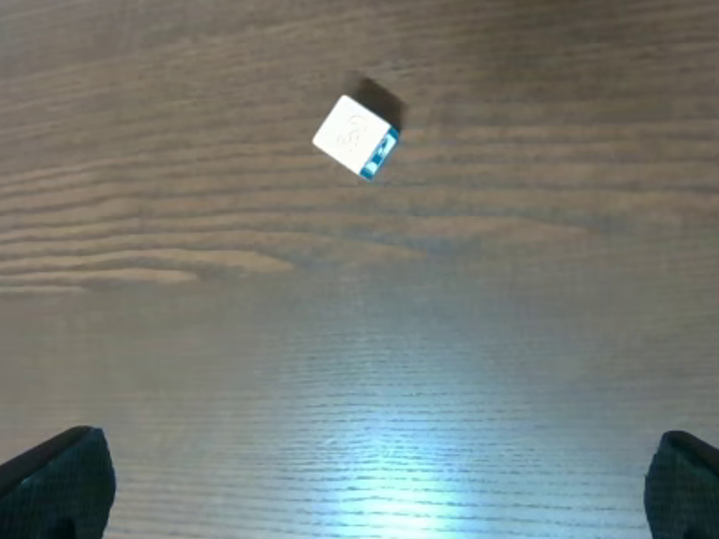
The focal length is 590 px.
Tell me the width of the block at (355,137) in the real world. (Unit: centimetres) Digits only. 3.7
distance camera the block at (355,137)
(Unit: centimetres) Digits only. 29.6
